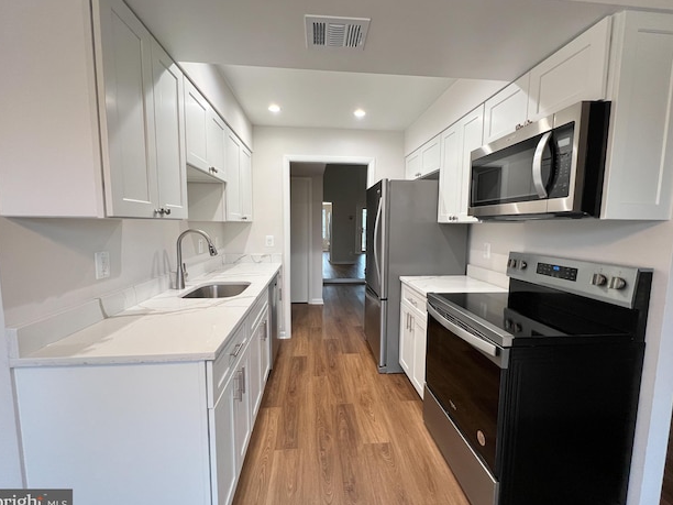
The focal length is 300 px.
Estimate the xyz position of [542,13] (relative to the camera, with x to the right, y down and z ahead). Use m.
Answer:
(0.81, -0.94, 1.19)

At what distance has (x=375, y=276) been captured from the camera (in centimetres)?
295

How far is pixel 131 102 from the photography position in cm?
121

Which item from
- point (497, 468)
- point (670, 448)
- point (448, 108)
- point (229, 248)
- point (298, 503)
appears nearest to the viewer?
point (497, 468)

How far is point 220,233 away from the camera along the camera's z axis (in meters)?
3.38

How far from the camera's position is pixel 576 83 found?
4.28 feet

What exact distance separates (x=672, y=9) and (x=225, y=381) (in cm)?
231

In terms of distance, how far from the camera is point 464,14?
3.96ft

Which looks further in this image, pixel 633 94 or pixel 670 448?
pixel 670 448

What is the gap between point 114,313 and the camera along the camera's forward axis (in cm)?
152

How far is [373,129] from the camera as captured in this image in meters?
3.69

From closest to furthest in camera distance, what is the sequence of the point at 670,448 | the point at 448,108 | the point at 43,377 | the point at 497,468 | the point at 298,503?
the point at 43,377 → the point at 497,468 → the point at 298,503 → the point at 670,448 → the point at 448,108

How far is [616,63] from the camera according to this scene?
1.17m

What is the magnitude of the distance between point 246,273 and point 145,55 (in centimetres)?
183

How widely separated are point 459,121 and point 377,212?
986 mm

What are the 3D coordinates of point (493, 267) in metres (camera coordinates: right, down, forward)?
(1.25, 0.12, 2.40)

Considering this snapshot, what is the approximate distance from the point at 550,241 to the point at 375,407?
1.68 meters

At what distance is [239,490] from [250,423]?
1.03 ft

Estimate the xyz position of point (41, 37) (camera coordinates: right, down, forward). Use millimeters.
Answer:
(-969, -704, 1003)

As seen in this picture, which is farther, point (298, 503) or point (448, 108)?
point (448, 108)

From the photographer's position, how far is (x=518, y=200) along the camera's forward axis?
1516mm

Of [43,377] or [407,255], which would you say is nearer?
[43,377]

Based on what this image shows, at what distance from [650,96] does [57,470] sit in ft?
8.70
